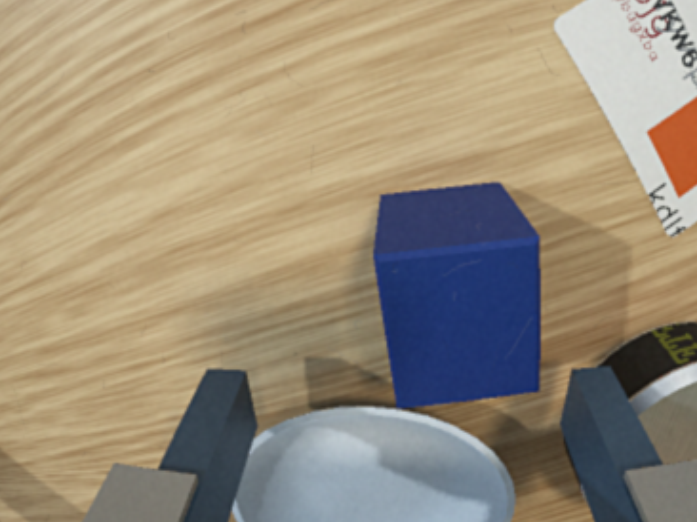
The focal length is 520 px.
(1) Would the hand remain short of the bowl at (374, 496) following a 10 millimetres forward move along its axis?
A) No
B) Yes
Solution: B) Yes
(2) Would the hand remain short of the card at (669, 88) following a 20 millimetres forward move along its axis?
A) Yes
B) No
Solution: A) Yes
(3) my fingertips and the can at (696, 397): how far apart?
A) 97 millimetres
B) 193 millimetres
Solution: A) 97 millimetres
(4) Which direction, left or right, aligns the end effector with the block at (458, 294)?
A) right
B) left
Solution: A) right
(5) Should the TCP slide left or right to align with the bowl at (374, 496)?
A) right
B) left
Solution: B) left
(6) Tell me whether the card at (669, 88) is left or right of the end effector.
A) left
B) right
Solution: B) right
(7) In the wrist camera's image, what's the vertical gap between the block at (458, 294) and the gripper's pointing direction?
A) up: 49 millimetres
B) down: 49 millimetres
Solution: A) up: 49 millimetres
